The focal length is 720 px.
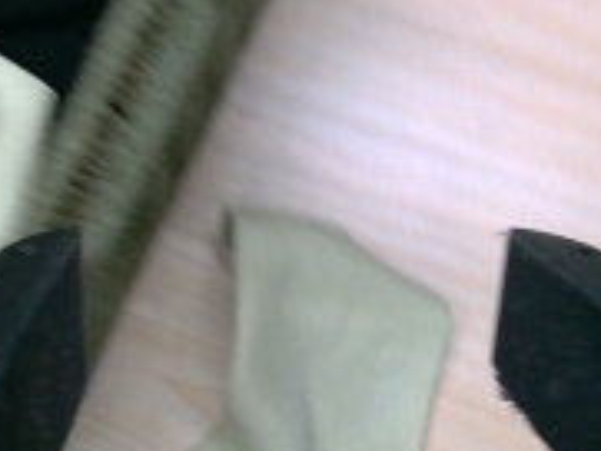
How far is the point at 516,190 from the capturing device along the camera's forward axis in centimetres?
26.6

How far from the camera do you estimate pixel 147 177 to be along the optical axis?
0.194m

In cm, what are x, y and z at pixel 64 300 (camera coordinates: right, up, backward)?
(-2.9, -0.9, -8.6)

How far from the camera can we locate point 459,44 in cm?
27.6

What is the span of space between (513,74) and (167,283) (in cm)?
14.8

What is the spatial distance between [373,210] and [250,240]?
0.045 meters

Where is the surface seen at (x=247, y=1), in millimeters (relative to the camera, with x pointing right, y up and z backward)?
(-18, 73, -235)

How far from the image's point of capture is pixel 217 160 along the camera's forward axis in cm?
26.0

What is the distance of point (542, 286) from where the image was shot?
0.308 ft

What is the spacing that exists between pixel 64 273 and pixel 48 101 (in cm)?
17.5

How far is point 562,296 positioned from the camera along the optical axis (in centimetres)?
8.9

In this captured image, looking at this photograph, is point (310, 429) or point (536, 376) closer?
point (536, 376)

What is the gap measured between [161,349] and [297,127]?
0.306ft

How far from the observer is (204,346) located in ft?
0.810

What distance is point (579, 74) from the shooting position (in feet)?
0.910

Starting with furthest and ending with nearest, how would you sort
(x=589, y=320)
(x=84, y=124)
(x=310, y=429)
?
(x=310, y=429), (x=84, y=124), (x=589, y=320)

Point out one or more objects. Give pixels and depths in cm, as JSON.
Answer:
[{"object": "table", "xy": [456, 38], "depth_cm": 27.7}, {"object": "sock", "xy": [320, 419], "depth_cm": 24.5}, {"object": "basket", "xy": [190, 51], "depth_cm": 18.7}]

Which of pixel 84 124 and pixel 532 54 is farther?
pixel 532 54
